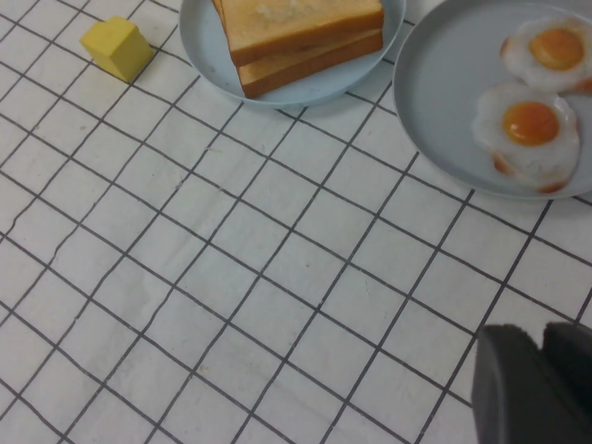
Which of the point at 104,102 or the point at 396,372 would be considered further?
the point at 104,102

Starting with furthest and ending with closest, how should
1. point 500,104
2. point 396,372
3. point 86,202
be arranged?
1. point 86,202
2. point 500,104
3. point 396,372

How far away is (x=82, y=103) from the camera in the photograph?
484 mm

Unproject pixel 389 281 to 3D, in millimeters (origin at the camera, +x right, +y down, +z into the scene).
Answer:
(64, 41, 383)

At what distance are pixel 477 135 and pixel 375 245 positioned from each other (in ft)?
0.365

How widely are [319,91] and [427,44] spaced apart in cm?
9.2

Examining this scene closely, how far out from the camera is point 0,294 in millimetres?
427

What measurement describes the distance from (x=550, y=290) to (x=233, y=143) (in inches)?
10.03

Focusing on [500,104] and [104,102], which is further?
[104,102]

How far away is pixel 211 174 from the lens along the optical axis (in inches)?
17.22

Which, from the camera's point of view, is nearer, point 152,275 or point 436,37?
point 152,275

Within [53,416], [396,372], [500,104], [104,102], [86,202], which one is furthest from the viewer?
[104,102]

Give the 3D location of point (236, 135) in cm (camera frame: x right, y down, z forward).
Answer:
(-4.7, -6.9, 44.8)

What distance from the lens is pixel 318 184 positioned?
0.420 metres

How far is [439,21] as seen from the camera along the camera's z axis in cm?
44.5

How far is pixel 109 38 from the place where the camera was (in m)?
0.461

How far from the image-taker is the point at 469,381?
13.76 inches

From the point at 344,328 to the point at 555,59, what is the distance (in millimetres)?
253

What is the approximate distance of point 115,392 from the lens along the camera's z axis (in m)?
0.383

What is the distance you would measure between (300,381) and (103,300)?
0.158 metres

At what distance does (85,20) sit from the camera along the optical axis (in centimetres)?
52.0

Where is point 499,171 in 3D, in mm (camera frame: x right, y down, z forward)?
(144, -36, 396)

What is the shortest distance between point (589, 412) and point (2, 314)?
0.427 metres
